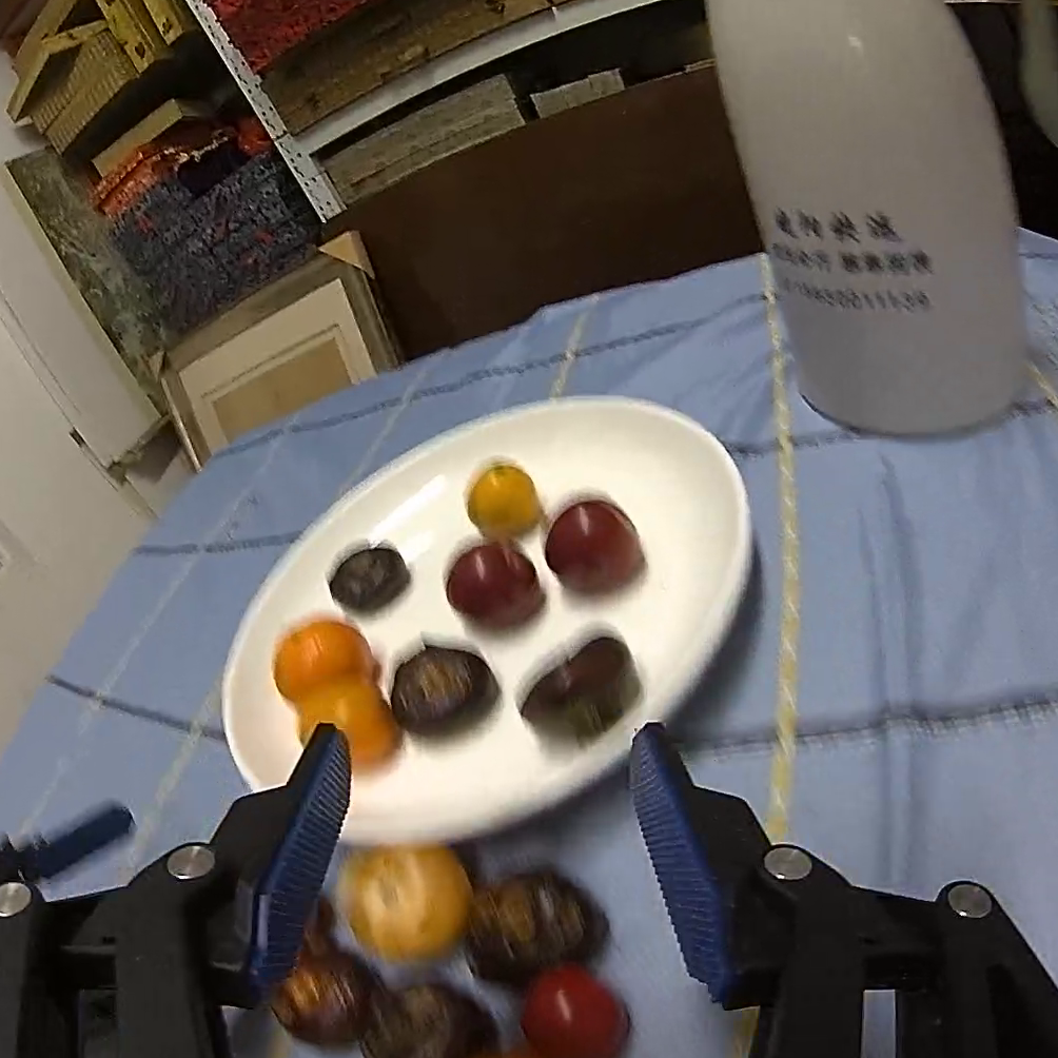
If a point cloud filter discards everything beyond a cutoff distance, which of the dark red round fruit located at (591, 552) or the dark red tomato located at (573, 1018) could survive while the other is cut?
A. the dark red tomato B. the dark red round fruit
A
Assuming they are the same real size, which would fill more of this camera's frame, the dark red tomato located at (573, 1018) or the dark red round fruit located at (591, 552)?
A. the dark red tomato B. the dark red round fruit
A
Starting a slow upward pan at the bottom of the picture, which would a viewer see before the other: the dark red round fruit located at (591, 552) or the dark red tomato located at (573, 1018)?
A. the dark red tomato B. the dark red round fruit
A
